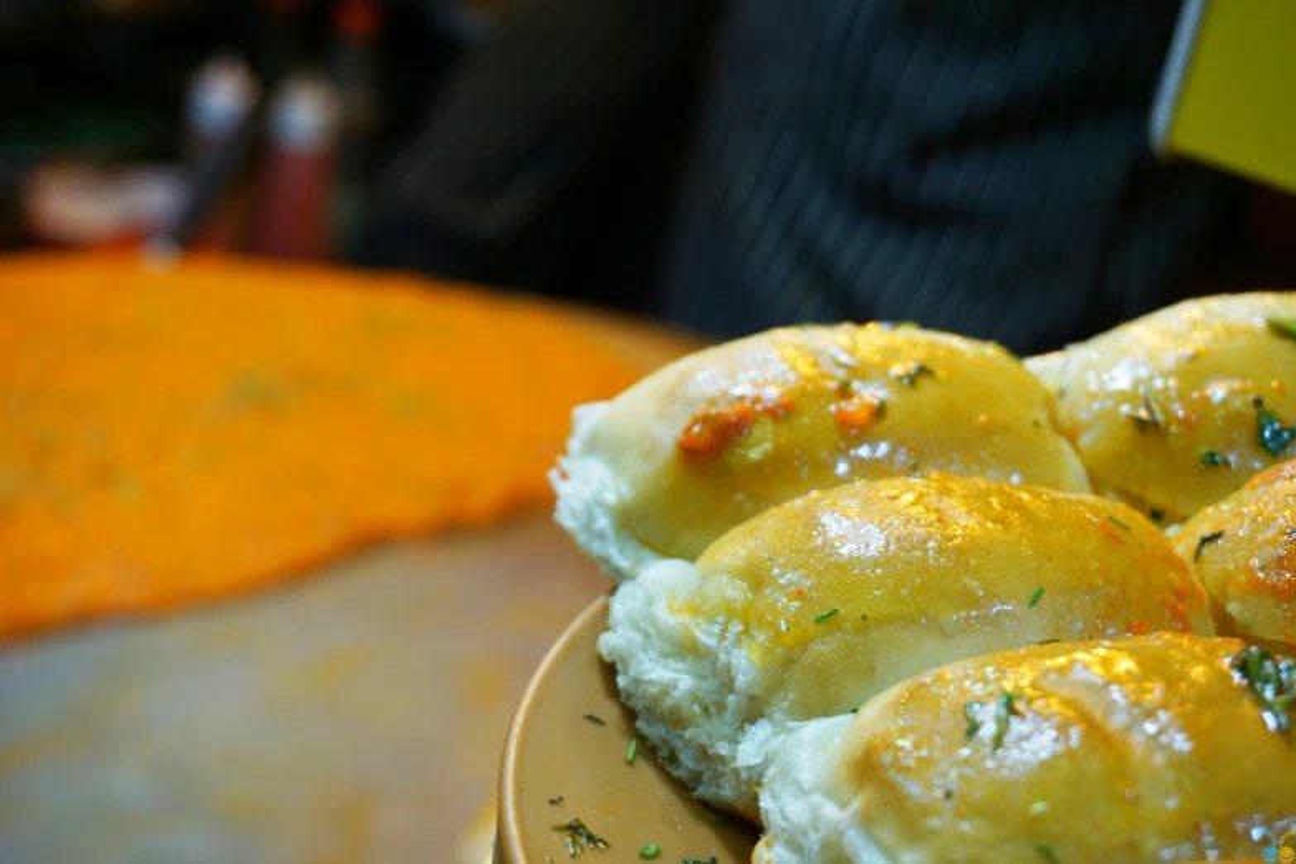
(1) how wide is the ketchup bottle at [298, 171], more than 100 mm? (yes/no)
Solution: No
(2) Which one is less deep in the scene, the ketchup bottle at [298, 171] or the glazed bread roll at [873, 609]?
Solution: The glazed bread roll is closest.
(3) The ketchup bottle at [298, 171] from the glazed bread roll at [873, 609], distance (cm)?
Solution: My estimate is 125.7 cm.
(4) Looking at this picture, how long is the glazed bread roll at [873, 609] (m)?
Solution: I'd guess 0.093 m.
